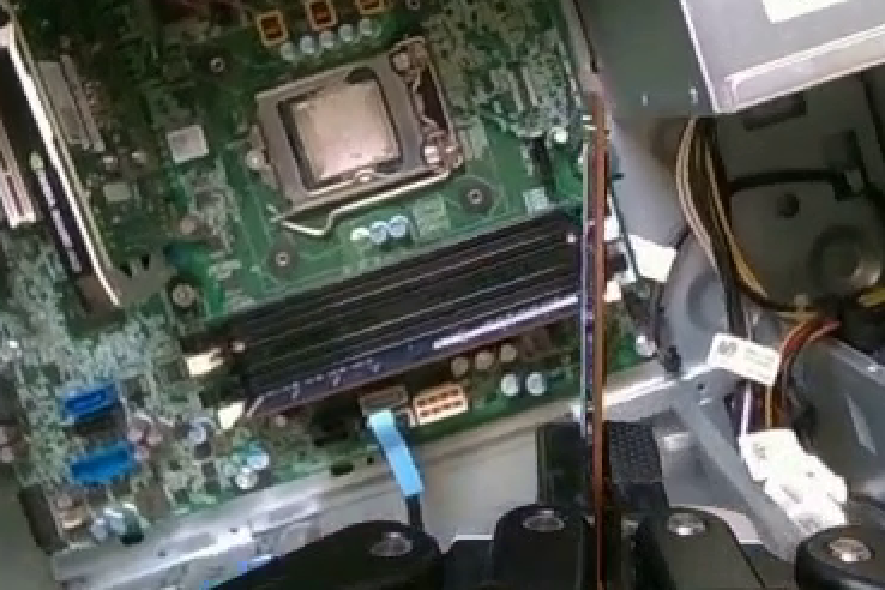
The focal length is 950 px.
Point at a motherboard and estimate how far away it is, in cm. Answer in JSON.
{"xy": [236, 116], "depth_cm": 34.9}
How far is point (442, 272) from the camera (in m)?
0.349
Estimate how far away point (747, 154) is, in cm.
36.9
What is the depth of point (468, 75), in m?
0.353
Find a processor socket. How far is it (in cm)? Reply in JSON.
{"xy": [358, 135], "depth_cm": 34.7}
